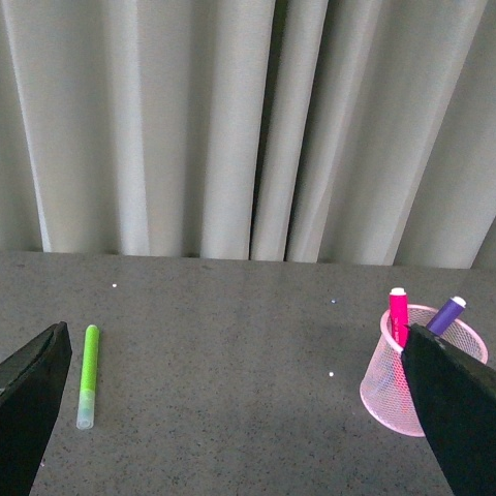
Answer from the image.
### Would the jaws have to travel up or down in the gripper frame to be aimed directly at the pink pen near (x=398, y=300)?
Down.

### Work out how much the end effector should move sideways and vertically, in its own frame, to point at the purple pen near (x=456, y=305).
9.0 in to the right; 6.2 in down.

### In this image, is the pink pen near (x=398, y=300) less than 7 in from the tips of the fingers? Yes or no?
No.

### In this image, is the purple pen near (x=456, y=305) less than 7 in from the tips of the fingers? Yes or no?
No.

